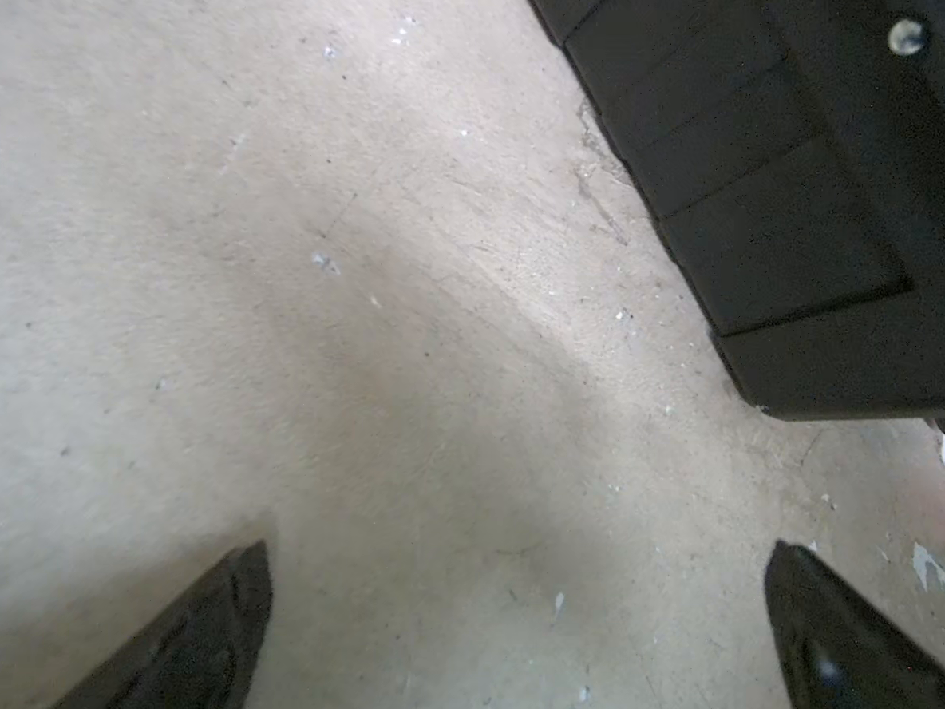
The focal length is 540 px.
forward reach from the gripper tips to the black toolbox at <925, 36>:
55 millimeters
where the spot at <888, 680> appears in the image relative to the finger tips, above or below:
Below
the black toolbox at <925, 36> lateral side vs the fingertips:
Right
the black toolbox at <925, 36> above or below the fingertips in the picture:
Above
